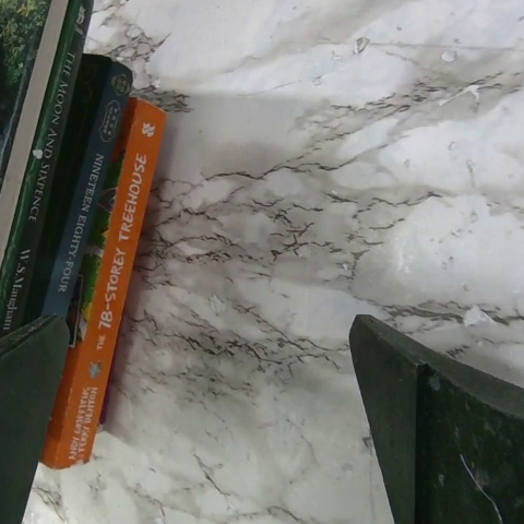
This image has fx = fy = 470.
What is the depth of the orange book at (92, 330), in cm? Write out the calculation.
Real size ≈ 19.4 cm
Endpoints: (62, 467), (143, 102)
Size in pixels = sqrt((143 - 62)^2 + (467 - 102)^2) = 374 px
Distance = focal length * real size / size in pixels = 470 * 19.4 / 374 = 24.4 cm
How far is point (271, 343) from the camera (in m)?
0.23
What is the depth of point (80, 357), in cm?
24.1
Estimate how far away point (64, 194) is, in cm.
20.7
